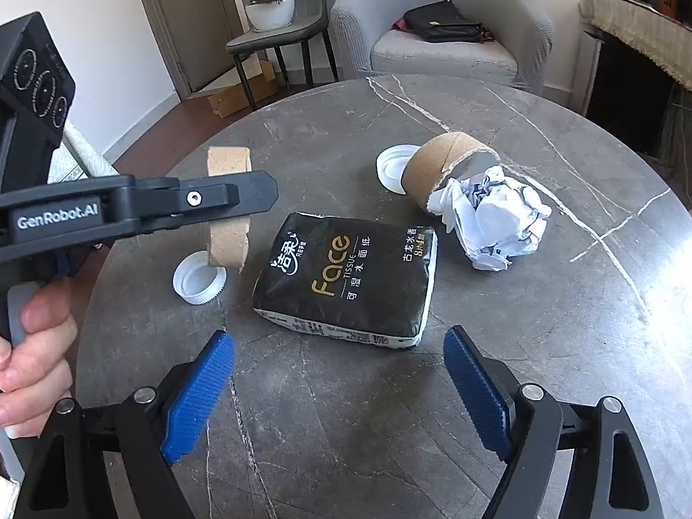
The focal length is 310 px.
If the arm must approach the black tissue pack from the side without crossing over the ribbed white cap near x=197, y=282 in the image, should it come from the right or left?
Answer:
right
If the robot kept only the right half of the image, would the crumpled white paper ball still be visible?
Answer:
yes
From the camera's view, to catch the crumpled white paper ball before it topples sideways into the black tissue pack, put the support on its left or right side?
Answer:
left
For the crumpled white paper ball and the white lid to be equally far from the camera by moving only the crumpled white paper ball, should the crumpled white paper ball go toward the camera or away from the camera?
Answer:
away from the camera
Would sliding the ribbed white cap near x=197, y=282 leftward in the image start closing the horizontal gap to the white lid?
Answer:
no
Reading the photo row by row from the top, which of the white lid or the black tissue pack would you reach first?
Answer:
the white lid
